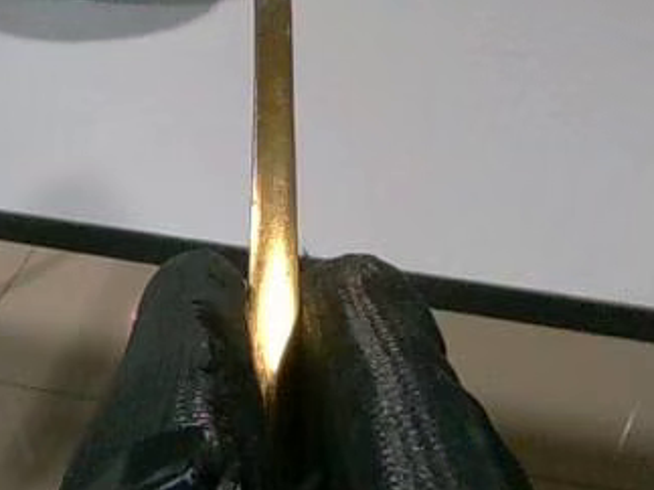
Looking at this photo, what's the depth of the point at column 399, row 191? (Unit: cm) 31.4 cm
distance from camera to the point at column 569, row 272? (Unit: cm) 28.1 cm
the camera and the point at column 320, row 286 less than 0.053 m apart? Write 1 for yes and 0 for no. 0
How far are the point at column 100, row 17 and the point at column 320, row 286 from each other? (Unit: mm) 398 mm
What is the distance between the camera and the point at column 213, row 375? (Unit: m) 0.068 m
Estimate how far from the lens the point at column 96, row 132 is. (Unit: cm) 33.9 cm
